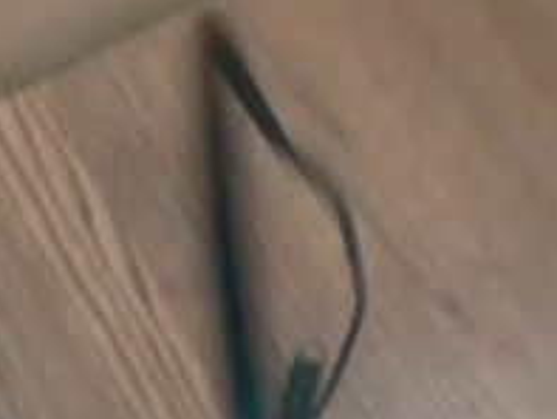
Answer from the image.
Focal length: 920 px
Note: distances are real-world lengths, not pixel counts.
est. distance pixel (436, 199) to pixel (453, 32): 9.6 centimetres
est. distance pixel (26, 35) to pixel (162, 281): 13.8 centimetres
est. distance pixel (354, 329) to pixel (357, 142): 9.6 centimetres
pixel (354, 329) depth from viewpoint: 44.2 centimetres
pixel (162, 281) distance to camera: 44.7 centimetres
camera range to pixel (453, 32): 49.2 centimetres
